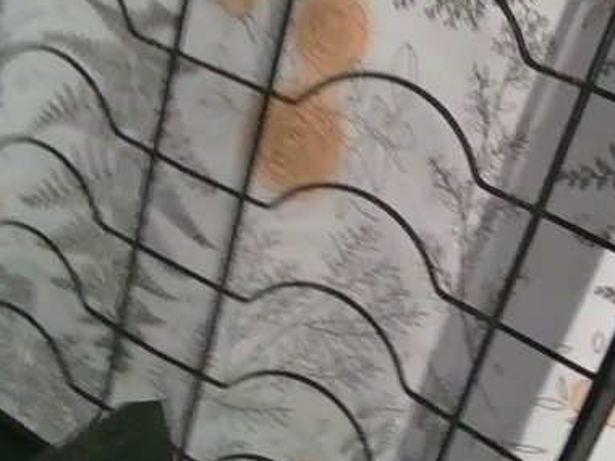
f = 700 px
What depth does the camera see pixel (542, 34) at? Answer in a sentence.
In this image, the depth of pixel (542, 34) is roughly 19.4 cm.
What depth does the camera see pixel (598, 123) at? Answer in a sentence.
In this image, the depth of pixel (598, 123) is roughly 19.2 cm.
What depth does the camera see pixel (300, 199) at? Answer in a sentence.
In this image, the depth of pixel (300, 199) is roughly 25.0 cm.
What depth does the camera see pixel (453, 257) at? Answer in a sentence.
In this image, the depth of pixel (453, 257) is roughly 22.5 cm.
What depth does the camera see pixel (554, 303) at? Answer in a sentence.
In this image, the depth of pixel (554, 303) is roughly 21.1 cm.
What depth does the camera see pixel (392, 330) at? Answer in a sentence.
In this image, the depth of pixel (392, 330) is roughly 24.3 cm.
